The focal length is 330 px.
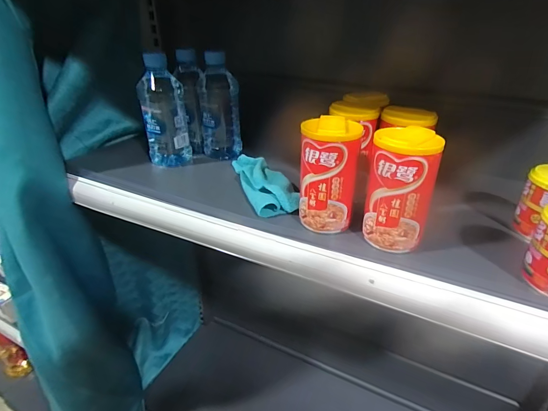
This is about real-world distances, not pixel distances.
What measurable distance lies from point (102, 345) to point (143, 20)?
0.65 m

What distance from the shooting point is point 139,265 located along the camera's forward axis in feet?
2.73

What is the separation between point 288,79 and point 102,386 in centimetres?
83.3

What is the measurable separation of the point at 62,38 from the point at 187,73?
7.74 inches

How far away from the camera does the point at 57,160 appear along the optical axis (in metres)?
0.52

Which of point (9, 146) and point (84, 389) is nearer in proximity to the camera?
point (9, 146)

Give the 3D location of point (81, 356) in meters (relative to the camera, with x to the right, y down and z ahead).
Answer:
(-0.373, 0.292, 0.681)

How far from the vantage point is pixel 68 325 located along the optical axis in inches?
25.27

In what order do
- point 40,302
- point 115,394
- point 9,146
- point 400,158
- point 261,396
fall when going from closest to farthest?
point 400,158 < point 9,146 < point 40,302 < point 115,394 < point 261,396

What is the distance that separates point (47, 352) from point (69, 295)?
14.5 centimetres

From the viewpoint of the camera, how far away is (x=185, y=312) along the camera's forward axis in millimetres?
1016

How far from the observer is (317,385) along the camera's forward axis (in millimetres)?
959

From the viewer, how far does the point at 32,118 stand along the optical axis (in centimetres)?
49.3

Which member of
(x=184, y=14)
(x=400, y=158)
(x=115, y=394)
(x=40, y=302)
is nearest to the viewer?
(x=400, y=158)

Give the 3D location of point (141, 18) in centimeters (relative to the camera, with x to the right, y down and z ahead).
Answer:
(-25.7, -36.6, 63.9)

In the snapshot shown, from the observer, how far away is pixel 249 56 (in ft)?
2.61

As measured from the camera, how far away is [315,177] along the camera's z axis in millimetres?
347

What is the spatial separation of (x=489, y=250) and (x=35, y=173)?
2.005 ft

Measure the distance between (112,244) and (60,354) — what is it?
0.22m

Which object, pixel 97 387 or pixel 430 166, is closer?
pixel 430 166

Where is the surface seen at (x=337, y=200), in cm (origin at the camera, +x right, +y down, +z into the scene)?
(7.0, -0.7, 35.3)

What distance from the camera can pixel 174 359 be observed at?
0.98 metres

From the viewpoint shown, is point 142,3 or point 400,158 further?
point 142,3
